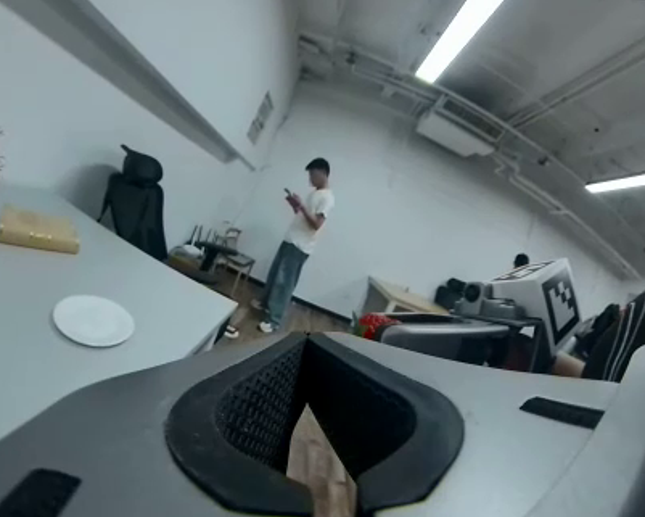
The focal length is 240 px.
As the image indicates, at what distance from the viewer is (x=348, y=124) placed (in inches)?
117.74

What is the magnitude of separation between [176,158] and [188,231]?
90.5cm

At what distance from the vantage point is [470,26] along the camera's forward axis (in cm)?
109.7

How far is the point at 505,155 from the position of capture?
2.723 meters

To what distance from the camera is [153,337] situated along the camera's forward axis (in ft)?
1.386

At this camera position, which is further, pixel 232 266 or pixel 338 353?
pixel 232 266

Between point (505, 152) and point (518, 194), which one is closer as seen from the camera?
point (505, 152)

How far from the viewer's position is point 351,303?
11.060ft

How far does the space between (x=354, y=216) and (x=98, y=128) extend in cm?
283.6

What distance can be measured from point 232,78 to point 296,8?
1219mm

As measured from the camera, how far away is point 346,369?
3.55 inches

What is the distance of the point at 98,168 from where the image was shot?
0.908m

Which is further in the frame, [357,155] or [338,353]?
[357,155]

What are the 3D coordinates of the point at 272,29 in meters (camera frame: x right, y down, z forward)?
(-0.397, -1.947, 1.502)

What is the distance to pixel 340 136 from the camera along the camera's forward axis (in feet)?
9.874

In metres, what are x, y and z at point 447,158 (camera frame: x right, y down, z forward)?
(1.843, -1.376, 3.146)

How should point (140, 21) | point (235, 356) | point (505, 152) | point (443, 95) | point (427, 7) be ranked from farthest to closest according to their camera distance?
point (505, 152)
point (443, 95)
point (427, 7)
point (140, 21)
point (235, 356)

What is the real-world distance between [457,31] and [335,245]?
8.603ft

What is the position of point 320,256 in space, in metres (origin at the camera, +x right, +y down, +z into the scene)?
(-0.019, -0.018, 3.235)

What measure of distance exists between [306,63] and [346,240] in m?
2.436

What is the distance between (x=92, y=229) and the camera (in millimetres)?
650

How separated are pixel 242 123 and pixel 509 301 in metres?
2.341

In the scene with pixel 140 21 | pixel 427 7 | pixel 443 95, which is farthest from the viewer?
pixel 443 95
